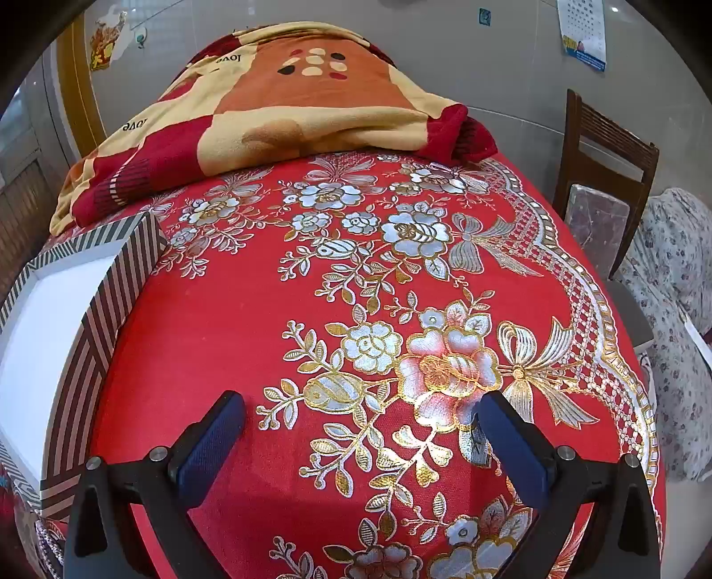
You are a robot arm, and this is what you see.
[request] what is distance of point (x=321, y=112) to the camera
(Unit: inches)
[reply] approximately 9.2 inches
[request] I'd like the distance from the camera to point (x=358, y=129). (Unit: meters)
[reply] approximately 0.245 meters
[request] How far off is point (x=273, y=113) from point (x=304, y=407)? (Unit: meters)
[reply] approximately 0.293 meters
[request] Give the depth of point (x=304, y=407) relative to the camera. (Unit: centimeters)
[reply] approximately 11.3 centimeters
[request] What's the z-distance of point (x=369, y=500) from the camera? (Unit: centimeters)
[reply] approximately 8.9 centimeters
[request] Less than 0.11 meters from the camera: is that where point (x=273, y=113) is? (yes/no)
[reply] no
